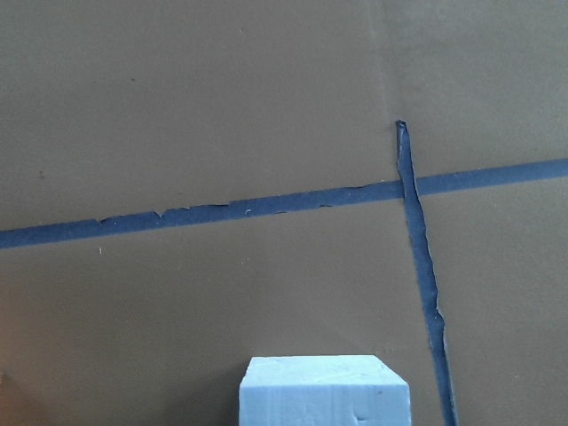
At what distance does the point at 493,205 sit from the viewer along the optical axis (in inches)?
8.71

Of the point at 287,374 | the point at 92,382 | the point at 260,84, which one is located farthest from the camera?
the point at 260,84

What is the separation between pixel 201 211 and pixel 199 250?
21mm

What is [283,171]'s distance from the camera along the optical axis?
22.3cm

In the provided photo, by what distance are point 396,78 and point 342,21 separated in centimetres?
4.6

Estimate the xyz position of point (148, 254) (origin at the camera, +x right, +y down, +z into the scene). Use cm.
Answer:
(-7.1, 2.0, 21.5)

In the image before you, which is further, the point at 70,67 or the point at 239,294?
the point at 70,67

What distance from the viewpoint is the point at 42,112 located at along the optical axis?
8.98 inches

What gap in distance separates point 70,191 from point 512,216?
237 mm

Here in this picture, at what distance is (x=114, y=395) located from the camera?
204 mm

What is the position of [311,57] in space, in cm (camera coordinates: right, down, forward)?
(1.5, -9.0, 23.4)

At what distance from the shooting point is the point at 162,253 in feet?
0.707

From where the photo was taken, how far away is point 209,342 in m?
0.208

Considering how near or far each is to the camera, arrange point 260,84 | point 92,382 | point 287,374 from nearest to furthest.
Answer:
point 287,374
point 92,382
point 260,84

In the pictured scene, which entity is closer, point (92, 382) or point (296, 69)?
point (92, 382)

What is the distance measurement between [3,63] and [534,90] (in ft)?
0.988

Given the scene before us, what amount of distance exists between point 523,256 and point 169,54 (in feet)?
0.729

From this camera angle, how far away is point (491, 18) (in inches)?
9.43

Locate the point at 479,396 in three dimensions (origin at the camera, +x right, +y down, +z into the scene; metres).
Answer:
(0.097, 0.090, 0.205)

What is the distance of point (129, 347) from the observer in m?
0.208

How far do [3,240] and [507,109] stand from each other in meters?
0.282

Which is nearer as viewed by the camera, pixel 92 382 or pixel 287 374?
pixel 287 374

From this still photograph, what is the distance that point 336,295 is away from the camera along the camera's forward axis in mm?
213
